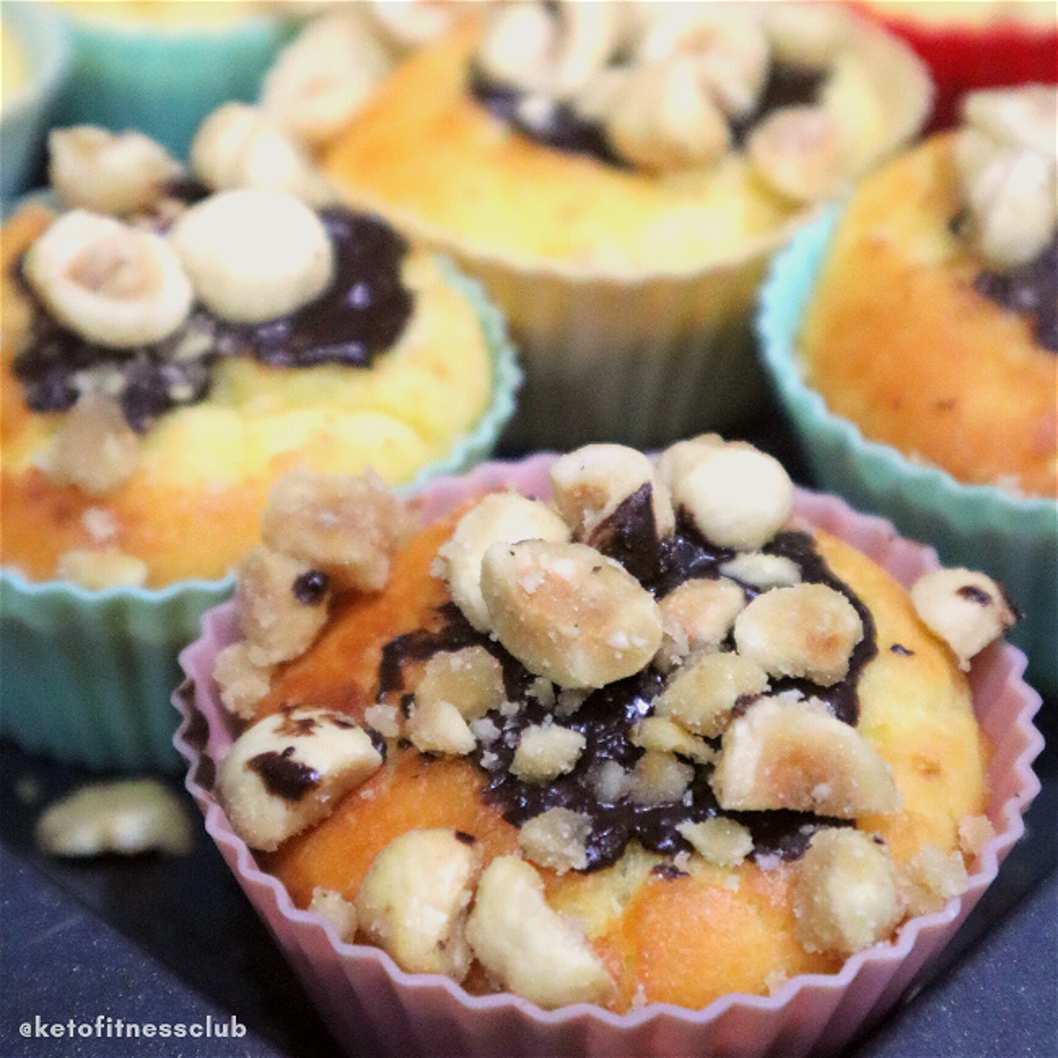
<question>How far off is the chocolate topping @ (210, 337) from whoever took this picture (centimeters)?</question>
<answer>Looks like 19 centimeters.</answer>
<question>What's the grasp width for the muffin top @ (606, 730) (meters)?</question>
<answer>Somewhere near 0.06 meters.</answer>
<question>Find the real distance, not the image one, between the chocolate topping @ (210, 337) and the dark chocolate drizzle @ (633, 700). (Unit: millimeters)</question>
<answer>~63 millimeters</answer>
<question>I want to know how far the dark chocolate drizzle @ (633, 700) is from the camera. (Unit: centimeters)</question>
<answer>Looks like 16 centimeters.</answer>
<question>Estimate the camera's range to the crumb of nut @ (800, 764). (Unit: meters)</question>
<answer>Roughly 0.15 meters from the viewpoint.</answer>
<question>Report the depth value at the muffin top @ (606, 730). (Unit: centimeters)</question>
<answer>15 centimeters.</answer>
